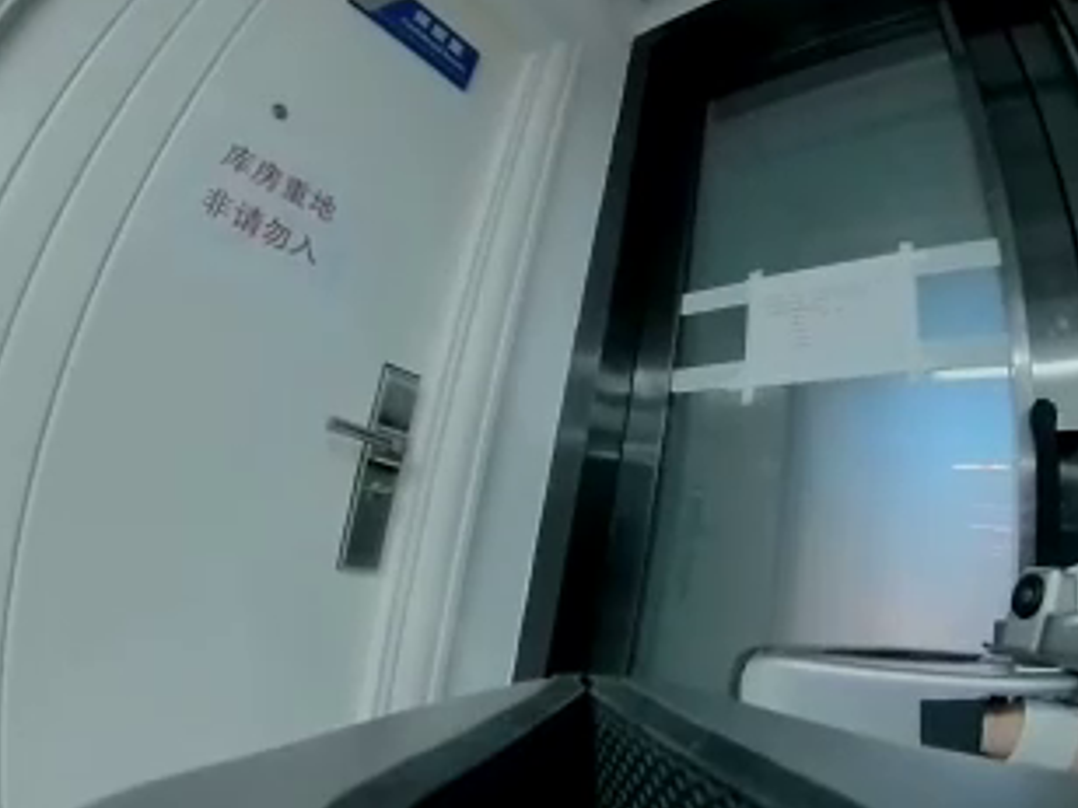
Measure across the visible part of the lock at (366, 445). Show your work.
True size ≈ 31.3 cm
Edge pixels: (340, 557), (385, 366)
Apparent size = √((385 − 340)² + (557 − 366)²) = 196 px
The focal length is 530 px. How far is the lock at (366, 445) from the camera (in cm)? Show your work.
Depth = focal length × true size ÷ apparent size = 530 × 31.3 ÷ 196 = 84.6 cm
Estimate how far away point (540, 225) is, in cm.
107.8
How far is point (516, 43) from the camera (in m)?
1.091
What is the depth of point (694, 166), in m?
1.295
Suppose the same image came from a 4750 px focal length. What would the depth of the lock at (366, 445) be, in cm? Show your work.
Depth = focal length × true size ÷ apparent size = 4750 × 31.3 ÷ 196 = 758.5 cm
